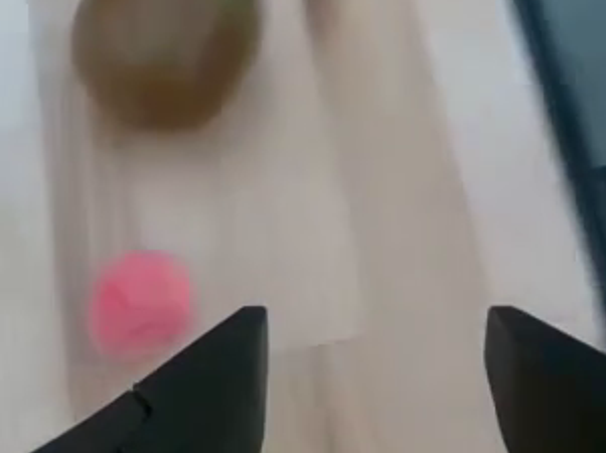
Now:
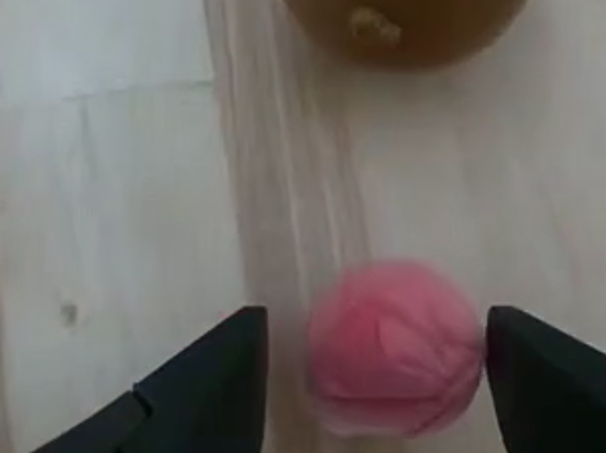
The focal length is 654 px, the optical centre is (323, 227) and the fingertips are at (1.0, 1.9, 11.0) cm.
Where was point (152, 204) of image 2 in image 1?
out of view
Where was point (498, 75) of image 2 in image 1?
[234, 133]
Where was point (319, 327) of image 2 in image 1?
[103, 292]
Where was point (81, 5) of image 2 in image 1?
out of view
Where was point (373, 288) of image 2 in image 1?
[141, 268]
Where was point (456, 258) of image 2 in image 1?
[195, 250]
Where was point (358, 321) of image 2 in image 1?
[131, 289]
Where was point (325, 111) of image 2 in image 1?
[115, 150]
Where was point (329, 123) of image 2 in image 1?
[116, 159]
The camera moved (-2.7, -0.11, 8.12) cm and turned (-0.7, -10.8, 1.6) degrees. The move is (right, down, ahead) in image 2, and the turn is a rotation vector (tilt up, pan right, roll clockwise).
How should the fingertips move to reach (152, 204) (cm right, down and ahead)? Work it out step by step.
Match in image 1: out of view, so can't triangulate
Depth by eye ≈ 12.4 cm
Right of the camera = (x − centre x) × depth ÷ focal length = (152 − 323) × 12.4 ÷ 654 = -3.2 cm
Down from the camera = (y − centre y) × depth ÷ focal length = (204 − 227) × 12.4 ÷ 654 = -0.4 cm
Offset = (right, down, depth) − fingertips = (-3.2, -0.4, 12.4) − (1.0, 1.9, 11.0) = (-4.2, -2.3, 1.4) cm
Would closing now pinch that exact spot? no
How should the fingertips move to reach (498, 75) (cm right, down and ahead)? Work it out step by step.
Match in image 1: (234, 133)
Lens distortion: small
Corrected for the turn = (234, 133) rotated by (0.7, 10.8, -1.6) degrees = (355, 126)
Shift in x = 355 − 498 = -143 px
Pixels from centre = 355 − 323 = 32 px
Depth = (focal length × move right − pixels from centre × move ahead) ÷ shift = (654 × (-2.7) − 32 × 8.12) ÷ (-143) = (-1765.8 − 259.84) ÷ (-143) = -2025.64 ÷ (-143) = 14.2 cm
Right of the camera = (x − centre x) × depth ÷ focal length = (498 − 323) × 14.2 ÷ 654 = 3.8 cm
Down from the camera = (y − centre y) × depth ÷ focal length = (75 − 227) × 14.2 ÷ 654 = -3.3 cm
Offset = (right, down, depth) − fingertips = (3.8, -3.3, 14.2) − (1.0, 1.9, 11.0) = (2.8, -5.2, 3.2) cm
Would closing now pinch that exact spot? no
